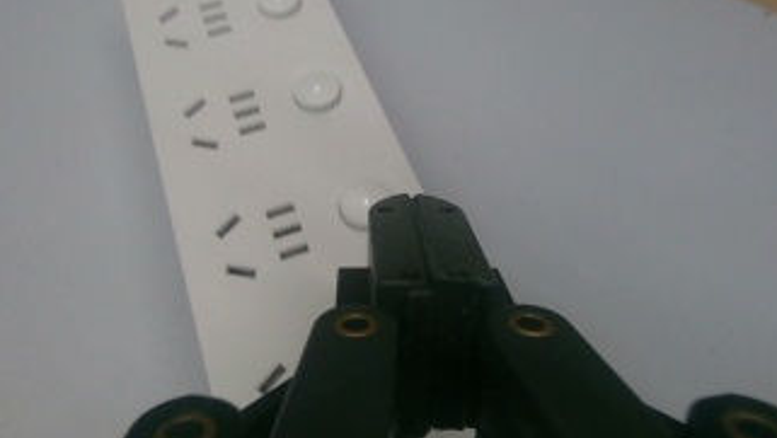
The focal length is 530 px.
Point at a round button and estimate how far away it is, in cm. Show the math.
Location: (318, 88)
Edge pixels: (294, 90), (340, 90)
Apparent span = 340 - 294 = 46 px
True span ≈ 1.4 cm
Distance from the camera = focal length × true span / apparent span = 530 × 1.4 / 46 = 16.1 cm
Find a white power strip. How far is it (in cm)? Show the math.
Location: (279, 151)
Edge pixels: (163, 183), (389, 131)
Apparent span = √((389 - 163)² + (183 - 131)²) = 232 px
True span ≈ 6.6 cm
Distance from the camera = focal length × true span / apparent span = 530 × 6.6 / 232 = 15.1 cm
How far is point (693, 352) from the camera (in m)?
0.156
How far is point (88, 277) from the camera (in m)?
0.164
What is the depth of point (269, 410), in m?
0.066
